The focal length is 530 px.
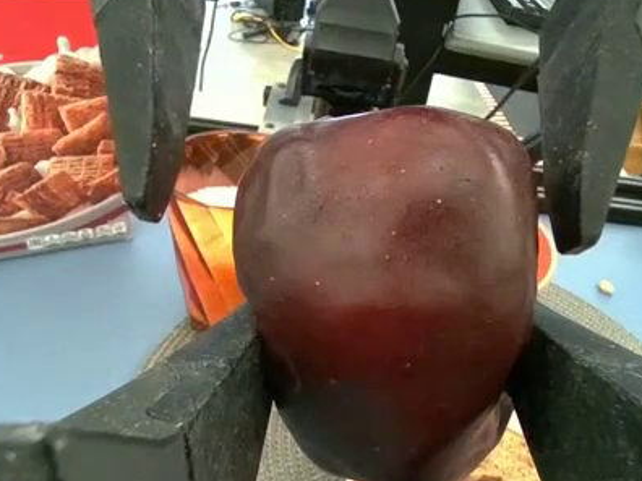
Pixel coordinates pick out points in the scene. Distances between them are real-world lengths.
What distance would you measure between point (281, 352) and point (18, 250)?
350 mm

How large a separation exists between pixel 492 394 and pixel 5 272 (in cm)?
37.4

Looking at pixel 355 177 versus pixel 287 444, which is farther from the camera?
pixel 287 444

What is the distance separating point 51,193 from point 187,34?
277mm

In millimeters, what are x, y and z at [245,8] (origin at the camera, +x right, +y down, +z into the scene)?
(-467, -1451, 3283)

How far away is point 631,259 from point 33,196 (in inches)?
19.28

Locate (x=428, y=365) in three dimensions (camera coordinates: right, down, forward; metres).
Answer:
(0.017, 0.020, 0.084)

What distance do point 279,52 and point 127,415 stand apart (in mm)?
3042

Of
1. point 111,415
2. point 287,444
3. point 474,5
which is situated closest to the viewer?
point 111,415

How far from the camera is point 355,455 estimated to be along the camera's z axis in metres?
0.094

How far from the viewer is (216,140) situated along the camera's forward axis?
0.324 meters

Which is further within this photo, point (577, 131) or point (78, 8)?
point (78, 8)

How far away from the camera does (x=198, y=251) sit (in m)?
0.290

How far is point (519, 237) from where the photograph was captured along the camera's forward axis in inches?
3.22

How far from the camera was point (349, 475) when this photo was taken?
9.9cm

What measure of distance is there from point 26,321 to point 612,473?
0.354 metres

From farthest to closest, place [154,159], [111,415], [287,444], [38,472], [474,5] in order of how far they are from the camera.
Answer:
1. [474,5]
2. [287,444]
3. [154,159]
4. [111,415]
5. [38,472]

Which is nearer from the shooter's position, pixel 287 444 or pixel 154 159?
pixel 154 159

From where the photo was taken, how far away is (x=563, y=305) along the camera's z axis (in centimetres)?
40.4

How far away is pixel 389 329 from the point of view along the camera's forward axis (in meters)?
0.083

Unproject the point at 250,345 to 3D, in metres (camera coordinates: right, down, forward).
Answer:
(-0.011, 0.017, 0.084)

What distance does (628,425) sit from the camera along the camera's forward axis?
6.3 centimetres

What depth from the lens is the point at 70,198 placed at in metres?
0.366
